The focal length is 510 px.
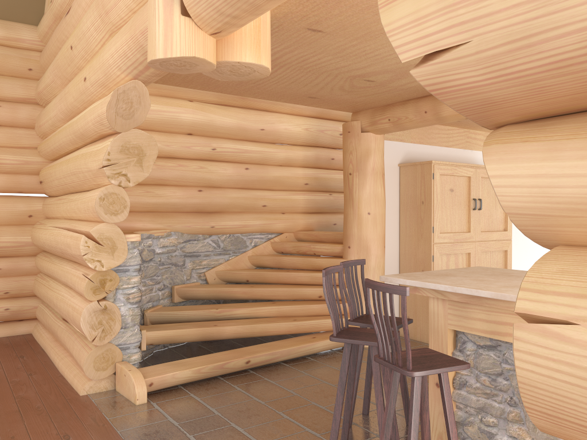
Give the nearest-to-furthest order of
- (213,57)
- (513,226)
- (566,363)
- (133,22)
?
(566,363) → (213,57) → (133,22) → (513,226)

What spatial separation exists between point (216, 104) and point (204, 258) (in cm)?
210

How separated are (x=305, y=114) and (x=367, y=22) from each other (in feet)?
13.9

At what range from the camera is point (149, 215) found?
253 inches

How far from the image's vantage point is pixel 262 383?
16.8ft

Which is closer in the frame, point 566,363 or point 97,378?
point 566,363

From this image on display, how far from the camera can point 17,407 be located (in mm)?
4494

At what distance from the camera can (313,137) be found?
302 inches

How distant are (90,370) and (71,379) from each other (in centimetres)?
46

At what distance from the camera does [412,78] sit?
499 cm

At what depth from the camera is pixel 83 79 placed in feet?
15.5

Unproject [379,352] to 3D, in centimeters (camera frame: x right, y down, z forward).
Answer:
(51, 79, 302)

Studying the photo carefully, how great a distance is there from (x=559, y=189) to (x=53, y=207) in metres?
6.63

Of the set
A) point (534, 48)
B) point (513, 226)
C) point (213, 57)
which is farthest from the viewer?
point (513, 226)

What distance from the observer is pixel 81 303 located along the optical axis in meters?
4.89

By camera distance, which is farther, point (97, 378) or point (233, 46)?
point (97, 378)

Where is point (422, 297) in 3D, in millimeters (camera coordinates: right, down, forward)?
(1722, 1027, 6771)

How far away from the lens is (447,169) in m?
6.78

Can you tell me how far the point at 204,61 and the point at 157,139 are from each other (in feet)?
11.8

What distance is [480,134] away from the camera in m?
8.15

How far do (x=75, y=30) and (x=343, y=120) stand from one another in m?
4.32

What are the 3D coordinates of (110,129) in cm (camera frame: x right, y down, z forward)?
(-159, -79, 443)

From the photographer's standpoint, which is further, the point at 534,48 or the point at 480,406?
the point at 480,406
